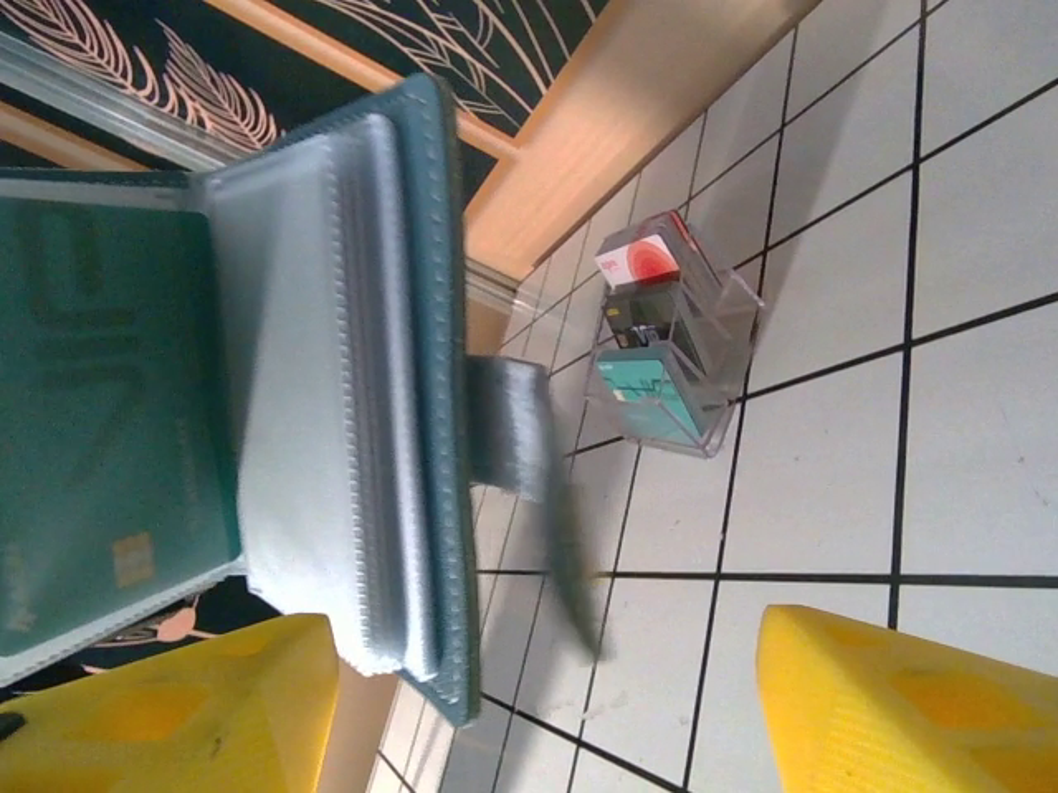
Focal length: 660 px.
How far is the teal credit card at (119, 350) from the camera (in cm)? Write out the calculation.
Physical size ≈ 8.6 cm
Endpoints: (119, 208), (119, 608)
Size in pixels = 608 - 208 = 400 px
Distance from the camera = focal length · physical size / size in pixels = 660 · 8.6 / 400 = 14.2 cm
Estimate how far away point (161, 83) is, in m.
0.766
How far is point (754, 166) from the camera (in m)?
0.448
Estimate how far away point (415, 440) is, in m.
0.112
